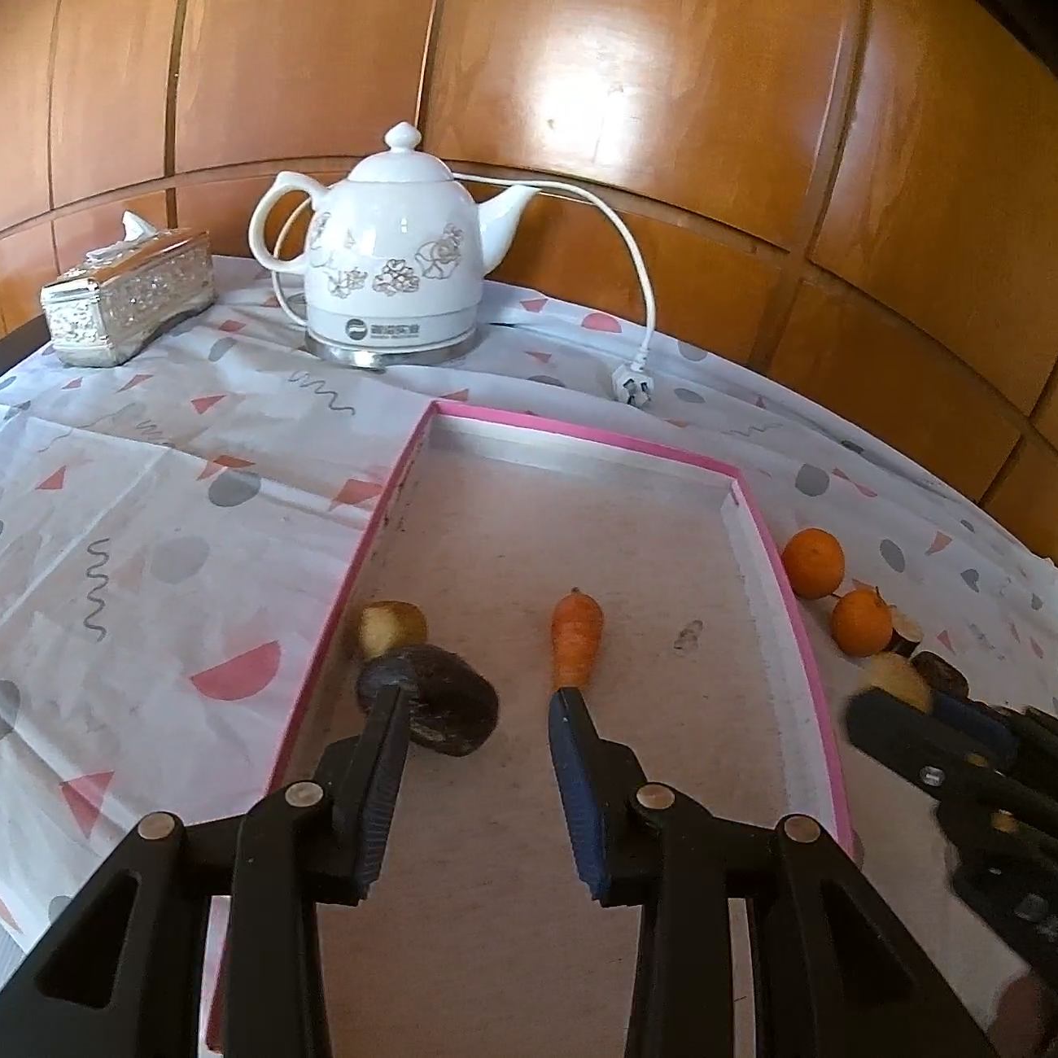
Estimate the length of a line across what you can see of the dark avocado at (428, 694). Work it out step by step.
Actual span ≈ 4.2 cm
Edges: (370, 661), (492, 731)
Apparent span = √((492 - 370)² + (731 - 661)²) = 141 px
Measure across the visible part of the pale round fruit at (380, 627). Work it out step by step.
Actual span ≈ 2.4 cm
Edges: (357, 635), (424, 614)
Apparent span = √((424 - 357)² + (635 - 614)²) = 70 px
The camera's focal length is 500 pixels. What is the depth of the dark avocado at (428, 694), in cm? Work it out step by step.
Distance = focal length × actual span / apparent span = 500 × 4.2 / 141 = 14.9 cm
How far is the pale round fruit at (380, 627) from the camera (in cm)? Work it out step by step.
Distance = focal length × actual span / apparent span = 500 × 2.4 / 70 = 17.1 cm
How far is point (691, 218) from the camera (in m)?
0.353
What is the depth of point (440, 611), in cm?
20.4
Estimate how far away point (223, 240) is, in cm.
49.2
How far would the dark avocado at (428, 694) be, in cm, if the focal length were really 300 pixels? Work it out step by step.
Distance = focal length × actual span / apparent span = 300 × 4.2 / 141 = 8.9 cm
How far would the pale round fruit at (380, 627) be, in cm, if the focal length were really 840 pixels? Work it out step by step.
Distance = focal length × actual span / apparent span = 840 × 2.4 / 70 = 28.8 cm
